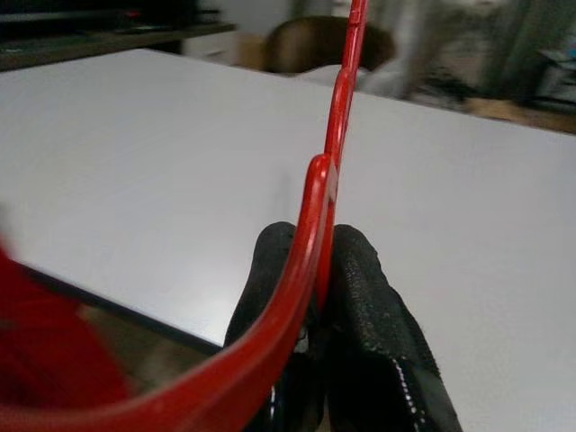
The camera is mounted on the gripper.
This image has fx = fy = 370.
Q1. I'd like the distance from the camera to pixel (364, 297). Reply in plain English.
A1. Close to 6.5 centimetres.

Q2. Camera-to-pixel (563, 407) range? Reply in plain English.
A2. It's about 20.0 centimetres away.

Q3. From the camera's point of view, is pixel (102, 305) or pixel (262, 247) farther away? Reply in plain English.
A3. The farther one is pixel (102, 305).

Q4. Which is closer to where the photo was taken from, pixel (223, 76) or pixel (422, 356)? Reply in plain English.
A4. It's pixel (422, 356).

Q5. Say the depth of pixel (344, 296). Reply in plain English.
A5. Somewhere near 6.6 centimetres.

